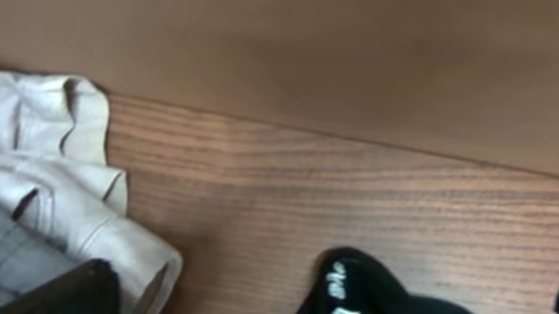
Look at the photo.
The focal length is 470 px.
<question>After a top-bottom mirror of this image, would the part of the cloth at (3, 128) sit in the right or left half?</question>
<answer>Left.</answer>
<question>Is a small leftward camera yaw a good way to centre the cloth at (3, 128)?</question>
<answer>Yes.</answer>
